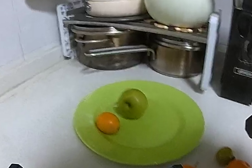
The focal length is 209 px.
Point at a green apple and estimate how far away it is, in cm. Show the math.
Location: (133, 104)
Edge pixels: (123, 118), (140, 90)
Size in the image = sqrt((140 - 123)**2 + (118 - 90)**2) = 33 px
True size ~ 5.4 cm
Distance = focal length * true size / size in the image = 209 * 5.4 / 33 = 34.2 cm
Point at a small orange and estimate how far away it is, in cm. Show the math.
Location: (107, 122)
Edge pixels: (95, 123), (119, 123)
Size in the image = 119 - 95 = 24 px
True size ~ 3.9 cm
Distance = focal length * true size / size in the image = 209 * 3.9 / 24 = 34.0 cm
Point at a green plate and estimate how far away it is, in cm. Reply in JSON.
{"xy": [166, 138], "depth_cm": 31.4}
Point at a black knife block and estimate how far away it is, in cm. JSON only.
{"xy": [247, 51], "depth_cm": 31.8}
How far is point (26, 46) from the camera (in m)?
0.51
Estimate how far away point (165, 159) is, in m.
0.27
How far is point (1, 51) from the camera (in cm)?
45.6
